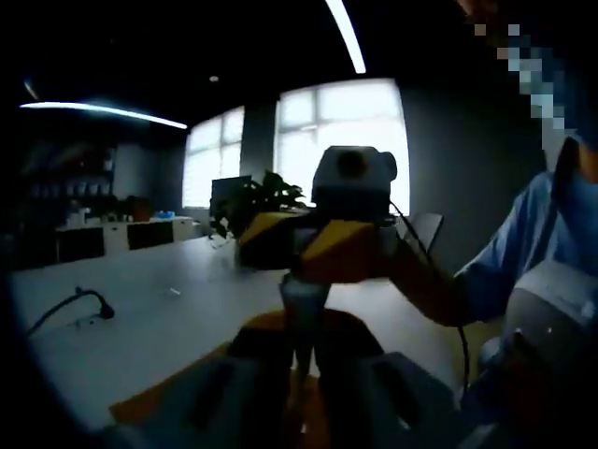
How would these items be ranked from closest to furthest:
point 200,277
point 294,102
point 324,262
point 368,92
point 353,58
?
point 324,262 < point 200,277 < point 353,58 < point 368,92 < point 294,102

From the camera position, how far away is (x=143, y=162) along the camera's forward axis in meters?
3.29

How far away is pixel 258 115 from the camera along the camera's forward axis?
2.67 meters

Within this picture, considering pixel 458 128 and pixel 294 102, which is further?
pixel 294 102

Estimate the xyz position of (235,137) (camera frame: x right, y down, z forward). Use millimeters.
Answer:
(-1147, -1404, 2897)

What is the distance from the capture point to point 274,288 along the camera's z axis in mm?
492

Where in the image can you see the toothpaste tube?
(301, 303)

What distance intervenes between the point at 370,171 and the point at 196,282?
1.701ft

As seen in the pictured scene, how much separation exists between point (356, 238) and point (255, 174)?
2.84 m

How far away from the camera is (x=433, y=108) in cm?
173.0

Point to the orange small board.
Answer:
(154, 401)

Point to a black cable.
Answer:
(66,300)

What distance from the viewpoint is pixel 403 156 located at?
1999mm

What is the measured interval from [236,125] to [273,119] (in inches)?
29.61

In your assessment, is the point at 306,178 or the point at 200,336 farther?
the point at 306,178

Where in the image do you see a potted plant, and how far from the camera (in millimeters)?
[250, 200], 766 millimeters

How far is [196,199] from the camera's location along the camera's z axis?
10.990 ft

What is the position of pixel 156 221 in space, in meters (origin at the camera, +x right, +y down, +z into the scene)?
(-2.074, -0.021, 2.161)

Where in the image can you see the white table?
(141,323)

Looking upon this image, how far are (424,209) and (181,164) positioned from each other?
4491mm

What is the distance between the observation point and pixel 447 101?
5.326 ft

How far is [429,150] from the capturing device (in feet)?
6.02
